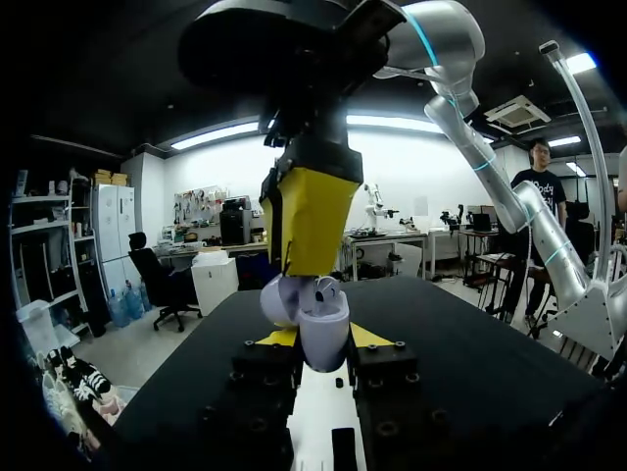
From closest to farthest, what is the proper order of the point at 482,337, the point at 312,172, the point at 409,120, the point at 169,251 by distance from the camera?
the point at 312,172
the point at 482,337
the point at 169,251
the point at 409,120

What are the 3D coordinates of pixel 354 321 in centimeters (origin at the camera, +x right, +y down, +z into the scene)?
(5.9, 16.8, 44.7)

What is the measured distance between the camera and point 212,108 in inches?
89.36

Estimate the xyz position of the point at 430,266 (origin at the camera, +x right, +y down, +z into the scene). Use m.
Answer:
(1.571, 0.295, 2.891)

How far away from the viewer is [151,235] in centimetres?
252.4

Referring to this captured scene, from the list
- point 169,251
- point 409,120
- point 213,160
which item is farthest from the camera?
point 213,160

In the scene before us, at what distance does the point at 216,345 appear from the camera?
34.5cm

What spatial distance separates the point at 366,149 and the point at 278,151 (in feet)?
4.586

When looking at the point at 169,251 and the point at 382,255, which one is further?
the point at 382,255

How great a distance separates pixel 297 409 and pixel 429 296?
0.471 meters

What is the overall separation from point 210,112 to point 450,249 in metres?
4.638

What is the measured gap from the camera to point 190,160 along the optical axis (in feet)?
9.412

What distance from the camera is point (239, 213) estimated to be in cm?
254.2

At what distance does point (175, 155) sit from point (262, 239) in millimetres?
2572

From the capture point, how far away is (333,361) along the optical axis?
0.092 metres

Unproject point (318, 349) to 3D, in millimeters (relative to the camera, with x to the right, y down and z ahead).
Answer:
(-4, 48, 89)

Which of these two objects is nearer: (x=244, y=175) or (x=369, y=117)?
(x=369, y=117)

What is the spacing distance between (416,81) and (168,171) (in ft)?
15.346

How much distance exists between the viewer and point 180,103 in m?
1.960

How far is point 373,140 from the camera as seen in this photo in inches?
118.40

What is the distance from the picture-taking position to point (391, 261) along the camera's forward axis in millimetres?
2914

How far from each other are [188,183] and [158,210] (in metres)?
0.769
